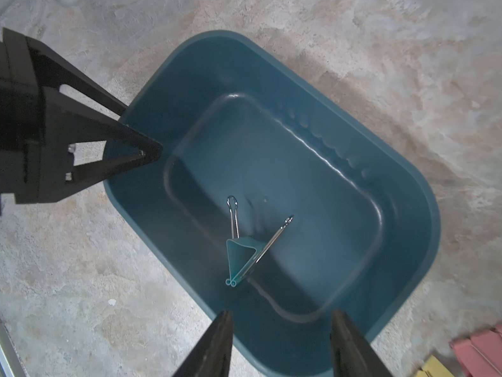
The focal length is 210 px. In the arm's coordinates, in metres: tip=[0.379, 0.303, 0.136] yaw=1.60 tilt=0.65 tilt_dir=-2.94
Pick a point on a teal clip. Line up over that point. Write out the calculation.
Teal clip: at (242, 245)
Where the gripper would land: (297, 276)
Offset right in the picture ≈ -0.040 m
Offset up in the picture ≈ 0.028 m
Picture right, in the arm's axes = (cos(yaw), sin(yaw)) = (cos(1.60), sin(1.60)) = (-0.029, 1.000)
Picture up, in the arm's axes = (-sin(yaw), cos(yaw)) = (-1.000, -0.029)
Move = offset right × picture right + offset up × picture up = -0.040 × (-0.029, 1.000) + 0.028 × (-1.000, -0.029) = (-0.027, -0.041) m
New position = tip + move = (0.379, 0.303) + (-0.027, -0.041) = (0.352, 0.262) m
Distance to move = √((-0.027)² + (-0.041)²) = 0.049 m
Already lined up (within 0.02 m)? 0.049 ≥ 0.02, so no
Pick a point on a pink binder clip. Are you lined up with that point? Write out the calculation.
Pink binder clip: at (496, 353)
Where the gripper would land: (297, 276)
Offset right in the picture ≈ 0.156 m
Offset up in the picture ≈ -0.048 m
Picture right, in the arm's axes = (cos(yaw), sin(yaw)) = (cos(1.60), sin(1.60)) = (-0.029, 1.000)
Picture up, in the arm's axes = (-sin(yaw), cos(yaw)) = (-1.000, -0.029)
Move = offset right × picture right + offset up × picture up = 0.156 × (-0.029, 1.000) + (-0.048) × (-1.000, -0.029) = (0.043, 0.157) m
New position = tip + move = (0.379, 0.303) + (0.043, 0.157) = (0.422, 0.460) m
Distance to move = √(0.043² + 0.157²) = 0.163 m
Lined up (within 0.02 m)? 0.163 ≥ 0.02, so no
